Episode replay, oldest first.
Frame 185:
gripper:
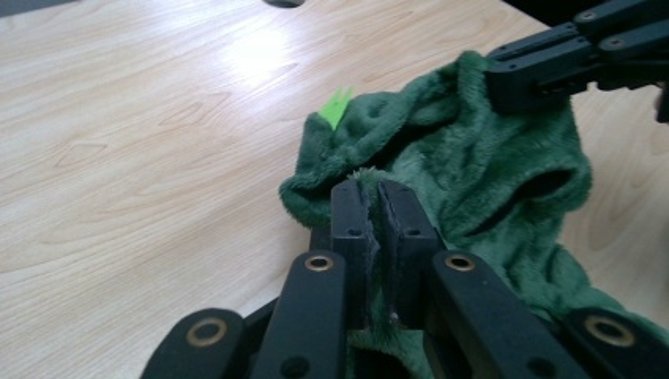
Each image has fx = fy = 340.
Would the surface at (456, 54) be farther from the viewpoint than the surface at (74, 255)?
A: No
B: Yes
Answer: B: Yes
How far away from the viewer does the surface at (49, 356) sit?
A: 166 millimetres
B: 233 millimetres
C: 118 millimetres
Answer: A: 166 millimetres
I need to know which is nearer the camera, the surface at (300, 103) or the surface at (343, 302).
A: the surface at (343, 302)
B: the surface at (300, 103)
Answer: A: the surface at (343, 302)
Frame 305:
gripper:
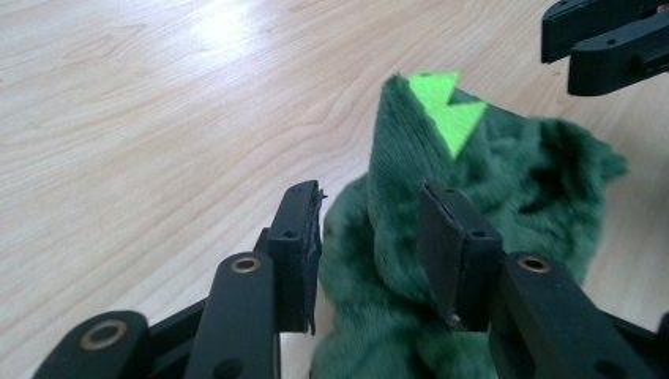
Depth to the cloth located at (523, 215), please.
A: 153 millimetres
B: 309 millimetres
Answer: A: 153 millimetres
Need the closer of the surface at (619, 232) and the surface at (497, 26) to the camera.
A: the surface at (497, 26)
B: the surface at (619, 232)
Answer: B: the surface at (619, 232)
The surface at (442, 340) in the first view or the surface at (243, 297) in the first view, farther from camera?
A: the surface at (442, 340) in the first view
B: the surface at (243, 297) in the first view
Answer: B: the surface at (243, 297) in the first view
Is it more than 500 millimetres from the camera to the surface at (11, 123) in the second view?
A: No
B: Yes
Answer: A: No
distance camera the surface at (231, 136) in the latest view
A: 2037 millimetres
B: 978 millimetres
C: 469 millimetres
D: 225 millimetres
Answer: D: 225 millimetres
